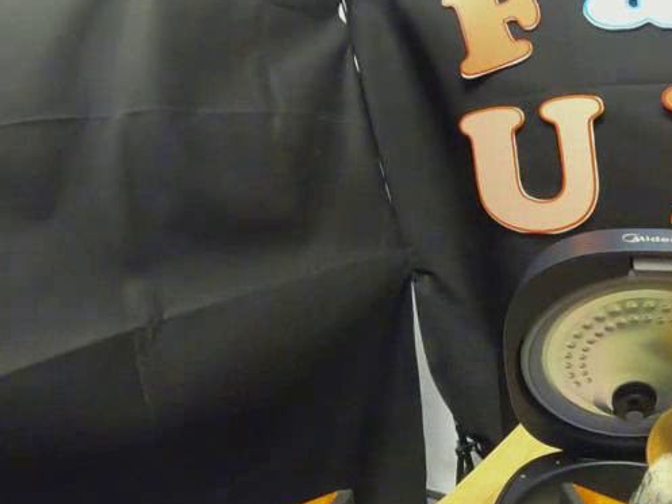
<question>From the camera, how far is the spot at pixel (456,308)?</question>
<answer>roughly 1030 millimeters</answer>
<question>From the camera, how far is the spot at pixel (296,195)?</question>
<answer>roughly 861 millimeters</answer>
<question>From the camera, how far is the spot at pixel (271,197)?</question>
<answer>roughly 811 millimeters</answer>
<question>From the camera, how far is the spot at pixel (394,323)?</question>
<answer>roughly 1030 millimeters</answer>
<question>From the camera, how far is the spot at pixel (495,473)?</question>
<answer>roughly 530 millimeters</answer>
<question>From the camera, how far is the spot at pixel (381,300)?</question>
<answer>roughly 997 millimeters</answer>
